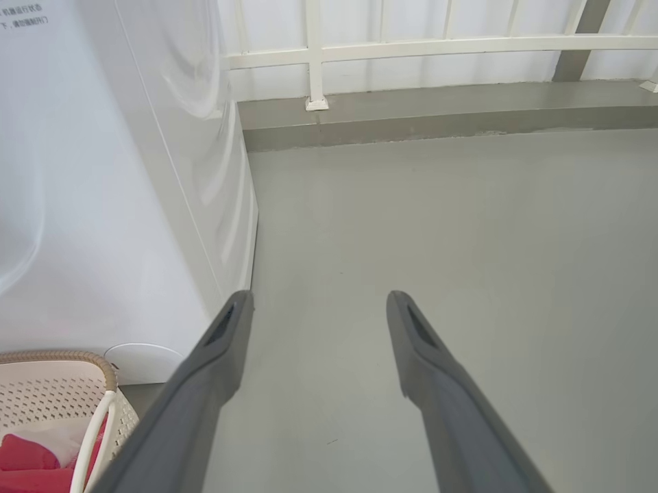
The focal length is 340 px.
Question: How far into the scene is the white railing located at column 453, row 47, counting from the camera? Answer in centimetres. Answer "NOT_FOUND" if you can't see it.
Answer: 107.9 centimeters

Question: Find the low curb. Give the pixel, then the depth in centimetres. Answer "NOT_FOUND" if you can't see it.
Answer: column 453, row 116, 106.7 centimeters

Question: Determine whether the surface at column 608, row 93 is positioned at a distance of less than 300 centimeters from the camera. (Y/N)
Answer: Y

Question: How distant is the surface at column 519, row 400 from the surface at column 378, row 129? Answer in centimetres.
Answer: 84.2 centimeters

